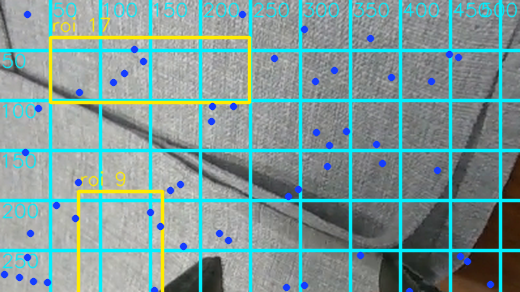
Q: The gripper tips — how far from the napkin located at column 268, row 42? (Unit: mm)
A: 64 mm
